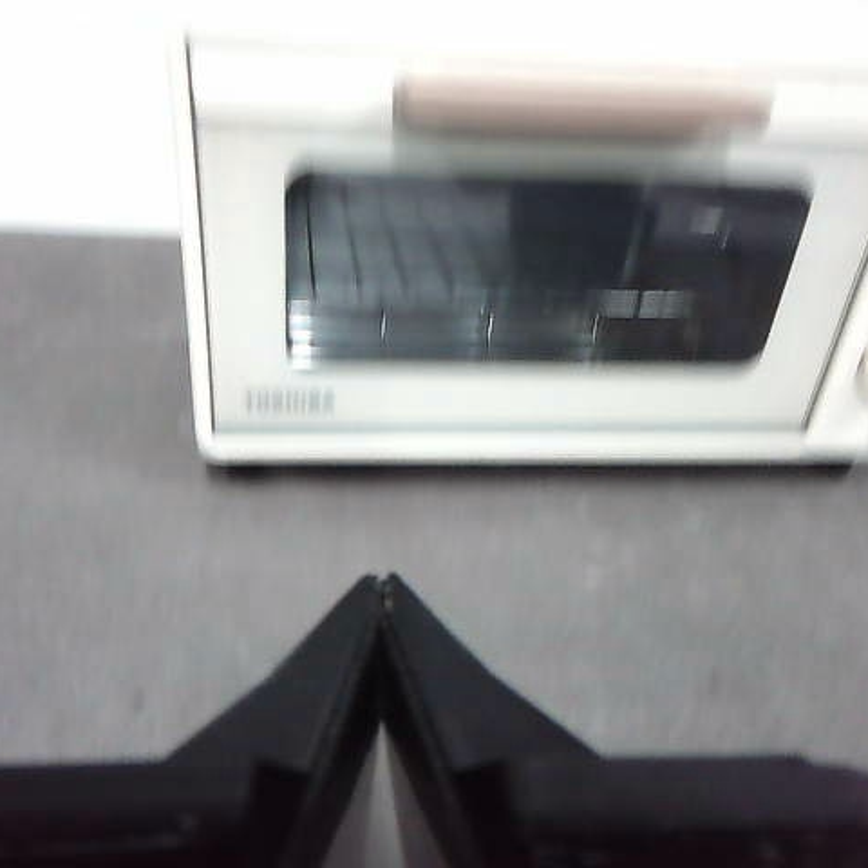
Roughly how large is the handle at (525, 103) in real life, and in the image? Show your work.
Physical size: about 14.8 cm
Edge pixels: (393, 100), (769, 111)
Size in pixels = sqrt((769 - 393)^2 + (111 - 100)^2) = 376 px
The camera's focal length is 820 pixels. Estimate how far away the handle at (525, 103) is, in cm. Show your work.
Distance = focal length * physical size / size in pixels = 820 * 14.8 / 376 = 32.3 cm
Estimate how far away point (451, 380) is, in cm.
38.2
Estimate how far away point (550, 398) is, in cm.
39.2
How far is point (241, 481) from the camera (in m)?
0.421
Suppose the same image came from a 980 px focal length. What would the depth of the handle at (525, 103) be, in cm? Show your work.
Distance = focal length * physical size / size in pixels = 980 * 14.8 / 376 = 38.6 cm
